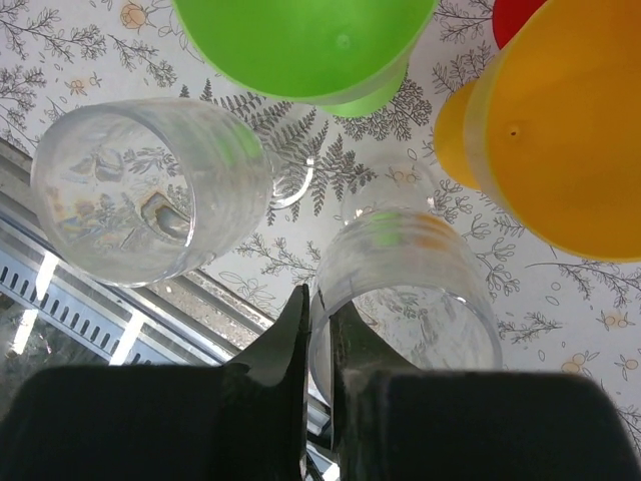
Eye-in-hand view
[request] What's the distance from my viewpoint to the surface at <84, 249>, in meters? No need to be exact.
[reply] 0.13 meters.
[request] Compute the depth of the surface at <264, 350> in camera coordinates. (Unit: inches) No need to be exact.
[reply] 3 inches.
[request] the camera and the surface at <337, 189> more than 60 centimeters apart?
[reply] Nope.
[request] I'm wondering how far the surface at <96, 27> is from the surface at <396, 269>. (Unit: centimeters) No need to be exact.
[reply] 30 centimeters.
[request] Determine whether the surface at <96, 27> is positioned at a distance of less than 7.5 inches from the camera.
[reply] Nope.
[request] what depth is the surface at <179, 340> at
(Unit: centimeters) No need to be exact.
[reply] 34 centimeters.
